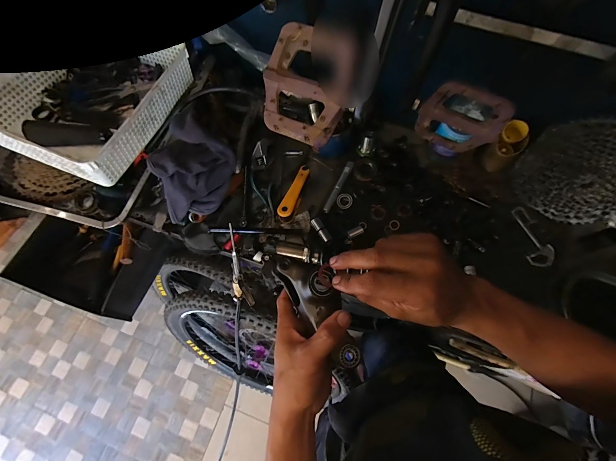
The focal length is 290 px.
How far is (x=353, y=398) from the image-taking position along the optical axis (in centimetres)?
48.1

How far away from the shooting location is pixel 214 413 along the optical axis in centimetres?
122.2

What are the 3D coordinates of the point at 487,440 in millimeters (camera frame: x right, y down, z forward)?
(158, 186, 254)

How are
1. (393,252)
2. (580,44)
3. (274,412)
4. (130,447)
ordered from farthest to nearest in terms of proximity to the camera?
(130,447), (580,44), (274,412), (393,252)

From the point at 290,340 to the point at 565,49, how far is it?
0.570 m

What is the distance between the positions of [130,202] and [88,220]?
74 millimetres

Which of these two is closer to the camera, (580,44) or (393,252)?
(393,252)

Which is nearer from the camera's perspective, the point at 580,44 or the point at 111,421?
the point at 580,44

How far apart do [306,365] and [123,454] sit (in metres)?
1.385

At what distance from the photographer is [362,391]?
493 mm

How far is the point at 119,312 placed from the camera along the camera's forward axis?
724 millimetres

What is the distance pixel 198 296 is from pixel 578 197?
0.872 meters

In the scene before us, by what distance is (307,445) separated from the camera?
30.7 cm

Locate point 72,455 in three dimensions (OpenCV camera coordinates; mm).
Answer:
(-961, 917, 1172)

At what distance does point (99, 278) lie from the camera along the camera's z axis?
734mm

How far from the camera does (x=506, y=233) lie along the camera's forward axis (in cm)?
56.8

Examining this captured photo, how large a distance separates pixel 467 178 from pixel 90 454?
169.6cm

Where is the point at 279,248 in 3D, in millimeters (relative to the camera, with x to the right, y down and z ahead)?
(-52, 33, 529)

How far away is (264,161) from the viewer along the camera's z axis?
0.631 metres

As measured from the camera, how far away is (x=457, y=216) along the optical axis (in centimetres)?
57.8

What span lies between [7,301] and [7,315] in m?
0.074

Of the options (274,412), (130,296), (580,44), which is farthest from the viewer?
(130,296)
